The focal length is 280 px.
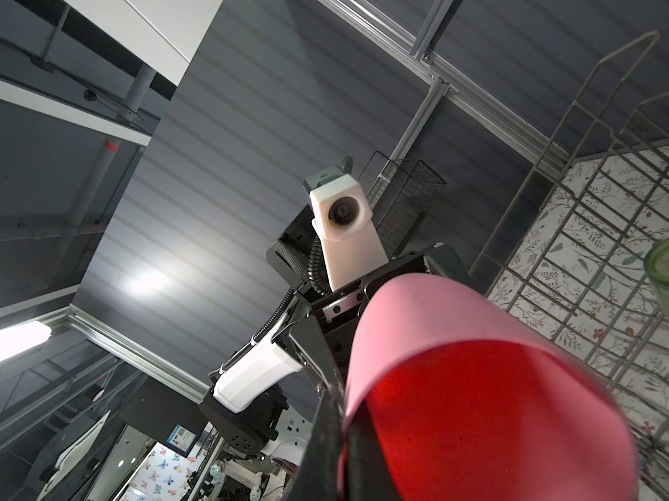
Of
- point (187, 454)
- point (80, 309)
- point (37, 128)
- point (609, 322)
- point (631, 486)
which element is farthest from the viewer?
point (37, 128)

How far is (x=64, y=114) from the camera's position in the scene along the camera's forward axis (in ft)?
5.384

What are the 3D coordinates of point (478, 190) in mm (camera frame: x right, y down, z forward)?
(393, -155, 748)

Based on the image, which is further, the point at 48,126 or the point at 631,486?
the point at 48,126

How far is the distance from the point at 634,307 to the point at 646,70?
0.349 meters

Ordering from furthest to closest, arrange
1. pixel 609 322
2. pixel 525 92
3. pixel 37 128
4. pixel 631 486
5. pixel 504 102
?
1. pixel 37 128
2. pixel 504 102
3. pixel 525 92
4. pixel 609 322
5. pixel 631 486

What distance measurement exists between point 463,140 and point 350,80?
33.3 cm

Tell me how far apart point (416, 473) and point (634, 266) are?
530mm

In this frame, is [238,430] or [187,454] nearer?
[238,430]

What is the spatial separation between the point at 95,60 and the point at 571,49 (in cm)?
302.6

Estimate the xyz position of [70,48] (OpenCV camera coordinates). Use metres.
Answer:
(-1.844, -1.337, 2.007)

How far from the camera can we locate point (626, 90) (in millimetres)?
465

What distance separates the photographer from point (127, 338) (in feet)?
2.655

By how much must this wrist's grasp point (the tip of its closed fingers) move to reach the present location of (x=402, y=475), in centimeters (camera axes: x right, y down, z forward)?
(2.4, 3.3, 1.5)

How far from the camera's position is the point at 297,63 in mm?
710

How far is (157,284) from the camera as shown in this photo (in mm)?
787

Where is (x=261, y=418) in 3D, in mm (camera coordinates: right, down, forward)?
(-117, 253, 465)

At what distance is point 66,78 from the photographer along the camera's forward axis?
211.0cm

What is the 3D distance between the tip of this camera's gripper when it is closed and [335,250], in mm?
124

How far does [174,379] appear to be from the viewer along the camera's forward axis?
2.630 ft

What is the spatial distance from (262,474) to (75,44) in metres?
2.845

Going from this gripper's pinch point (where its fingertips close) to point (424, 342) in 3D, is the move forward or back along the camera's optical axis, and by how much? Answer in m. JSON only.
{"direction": "back", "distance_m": 0.023}

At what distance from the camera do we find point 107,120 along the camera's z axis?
193.4 centimetres

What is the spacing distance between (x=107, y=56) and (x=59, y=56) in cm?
33.1

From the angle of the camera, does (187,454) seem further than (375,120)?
Yes

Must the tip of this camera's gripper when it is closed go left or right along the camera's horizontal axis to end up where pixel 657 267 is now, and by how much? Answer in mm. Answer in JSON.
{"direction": "right", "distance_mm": 269}

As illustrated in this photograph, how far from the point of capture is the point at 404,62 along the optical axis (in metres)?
0.699
